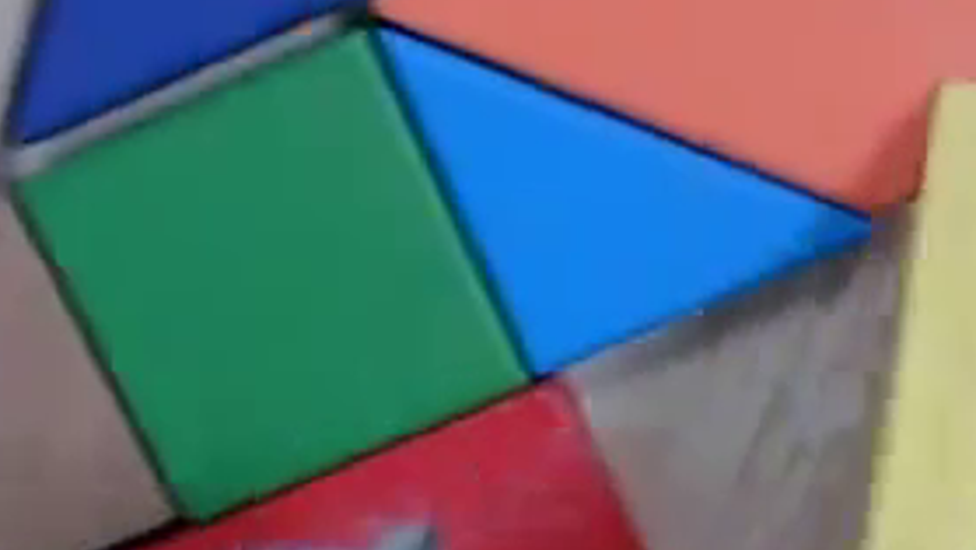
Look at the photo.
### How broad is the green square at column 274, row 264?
1.4 inches

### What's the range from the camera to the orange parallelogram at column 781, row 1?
5.6 inches

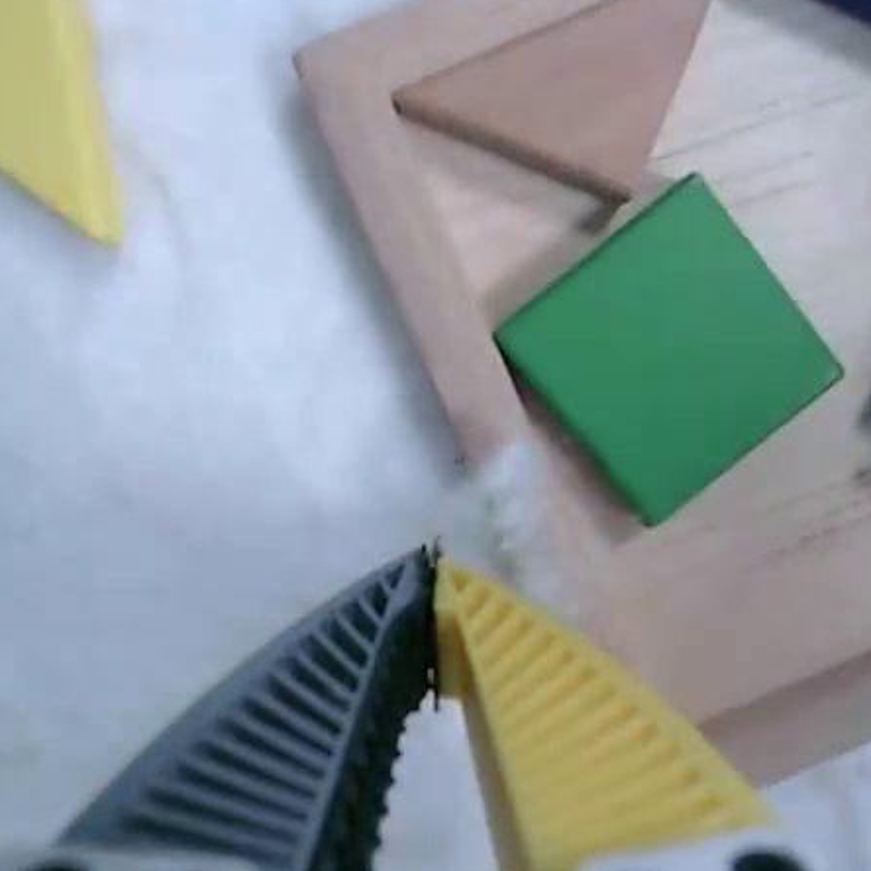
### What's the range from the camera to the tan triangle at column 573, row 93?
4.8 inches

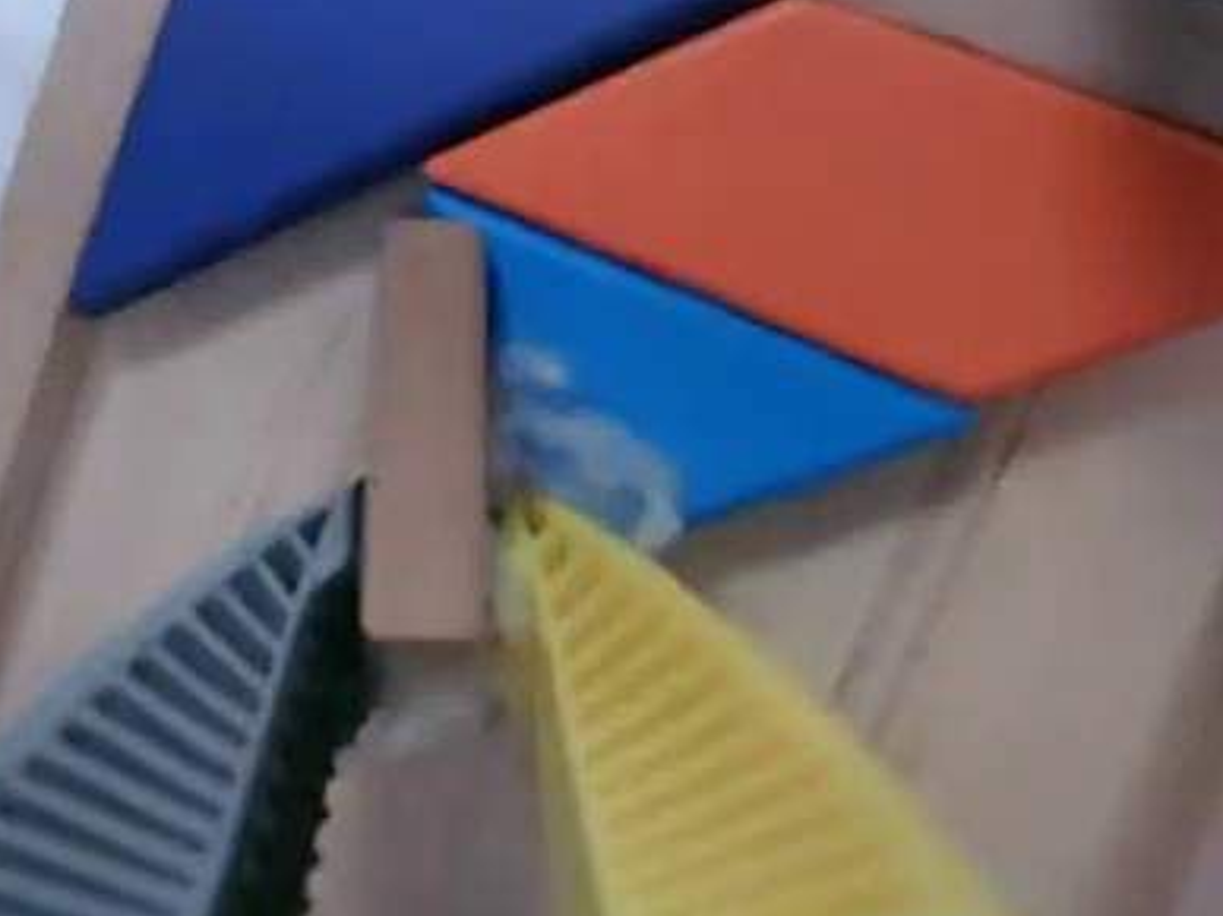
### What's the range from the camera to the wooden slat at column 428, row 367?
4.4 inches

